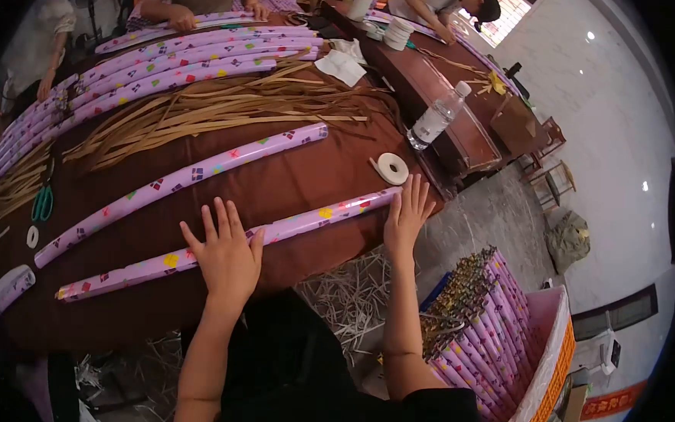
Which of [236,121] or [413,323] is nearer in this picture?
[413,323]

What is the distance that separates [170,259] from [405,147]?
0.552 m

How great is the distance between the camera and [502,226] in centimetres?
188.8

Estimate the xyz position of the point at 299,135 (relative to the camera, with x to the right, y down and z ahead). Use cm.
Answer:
(-7.3, -14.8, 43.7)

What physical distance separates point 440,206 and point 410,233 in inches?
7.38

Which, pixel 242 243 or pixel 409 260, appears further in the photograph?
pixel 409 260

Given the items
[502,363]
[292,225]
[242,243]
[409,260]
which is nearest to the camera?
[242,243]

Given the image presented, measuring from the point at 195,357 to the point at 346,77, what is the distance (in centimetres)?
74.4

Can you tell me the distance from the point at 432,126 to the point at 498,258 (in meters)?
0.662

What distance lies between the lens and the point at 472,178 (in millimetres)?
1364

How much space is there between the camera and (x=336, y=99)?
53.6 centimetres

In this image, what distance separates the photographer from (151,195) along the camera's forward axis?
0.295m

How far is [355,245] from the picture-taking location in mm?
421

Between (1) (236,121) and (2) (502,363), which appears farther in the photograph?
(2) (502,363)

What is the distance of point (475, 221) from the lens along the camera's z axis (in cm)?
172.8

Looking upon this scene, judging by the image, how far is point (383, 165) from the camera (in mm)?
508

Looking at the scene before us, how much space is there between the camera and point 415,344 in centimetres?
36.3

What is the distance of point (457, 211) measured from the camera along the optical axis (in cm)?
168.9

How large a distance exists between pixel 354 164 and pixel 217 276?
1.115 ft

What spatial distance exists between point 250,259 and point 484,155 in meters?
0.679

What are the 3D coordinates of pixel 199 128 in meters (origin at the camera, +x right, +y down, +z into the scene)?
(-0.274, -0.166, 0.390)

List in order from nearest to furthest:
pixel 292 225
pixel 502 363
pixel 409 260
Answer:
1. pixel 292 225
2. pixel 409 260
3. pixel 502 363

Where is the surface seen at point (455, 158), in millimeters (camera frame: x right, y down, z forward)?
(338, -149, 600)
